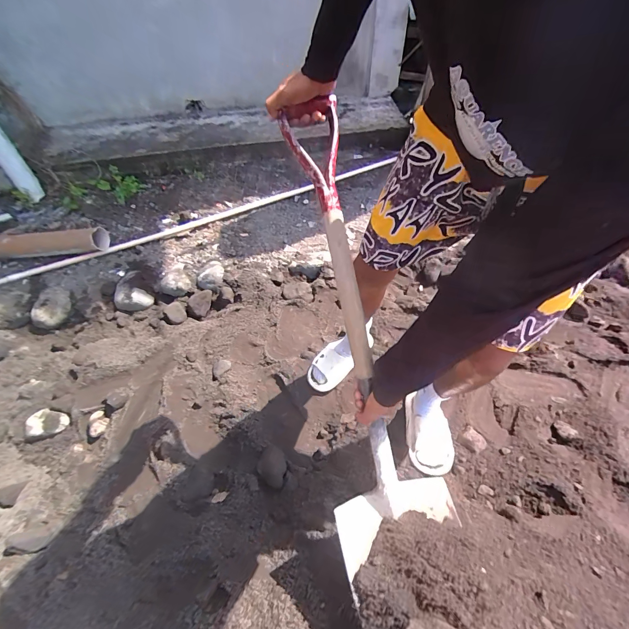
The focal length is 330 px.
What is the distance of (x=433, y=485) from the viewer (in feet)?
2.114

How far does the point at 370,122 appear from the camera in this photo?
7.108ft

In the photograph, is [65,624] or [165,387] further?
[165,387]

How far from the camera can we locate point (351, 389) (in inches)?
42.21

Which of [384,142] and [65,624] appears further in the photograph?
[384,142]

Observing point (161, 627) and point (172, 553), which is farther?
point (172, 553)

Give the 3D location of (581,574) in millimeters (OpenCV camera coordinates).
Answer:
(527, 512, 654)

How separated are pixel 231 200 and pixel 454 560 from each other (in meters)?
1.823

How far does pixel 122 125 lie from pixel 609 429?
290.0cm

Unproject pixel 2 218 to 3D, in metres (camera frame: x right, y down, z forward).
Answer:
(-1.516, -0.469, 1.614)

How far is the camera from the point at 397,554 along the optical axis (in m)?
0.563

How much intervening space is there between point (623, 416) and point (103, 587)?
4.689 ft

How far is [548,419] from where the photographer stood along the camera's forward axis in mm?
982

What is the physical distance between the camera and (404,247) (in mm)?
656

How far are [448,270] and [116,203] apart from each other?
1.795 meters

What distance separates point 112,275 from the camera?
4.938 feet

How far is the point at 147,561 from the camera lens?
77.2cm

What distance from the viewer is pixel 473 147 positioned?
0.914 ft

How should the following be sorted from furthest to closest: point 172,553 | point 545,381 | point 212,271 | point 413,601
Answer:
1. point 212,271
2. point 545,381
3. point 172,553
4. point 413,601

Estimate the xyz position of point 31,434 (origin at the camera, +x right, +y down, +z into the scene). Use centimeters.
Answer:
(-89.2, 37.8, 105.0)

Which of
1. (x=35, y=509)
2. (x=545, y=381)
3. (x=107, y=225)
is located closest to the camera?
(x=35, y=509)

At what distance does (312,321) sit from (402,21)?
2.001m

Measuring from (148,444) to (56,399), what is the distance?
39.5 cm
